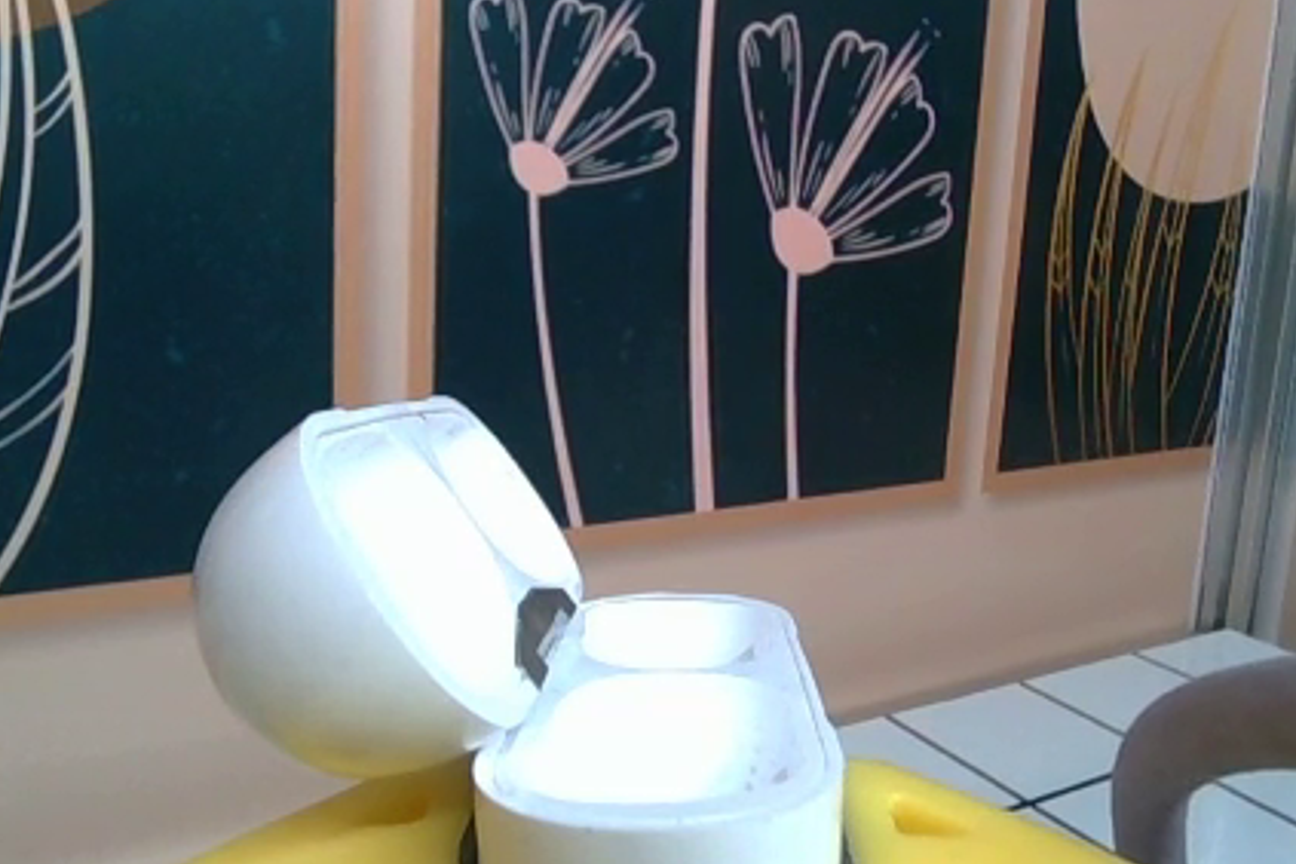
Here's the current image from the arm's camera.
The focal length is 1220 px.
Grasp planning: width of the lid at (390, 586)? Answer: approximately 2.7 cm
Give me the depth of the lid at (390, 586). Answer: approximately 7.9 cm
